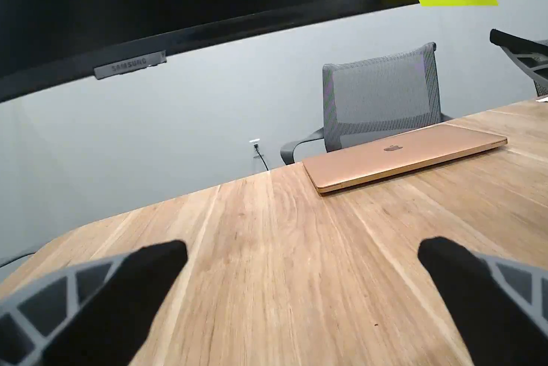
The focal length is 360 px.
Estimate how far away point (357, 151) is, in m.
0.66
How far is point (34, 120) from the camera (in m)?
2.23
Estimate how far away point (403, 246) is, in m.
0.34
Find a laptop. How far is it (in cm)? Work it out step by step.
Position in the image: (418, 149)
Edges: (310, 177), (482, 132)
Size in the image = √((482 − 310)² + (177 − 132)²) = 178 px
True size ≈ 30.7 cm
Distance = focal length × true size ÷ size in the image = 360 × 30.7 ÷ 178 = 62.1 cm
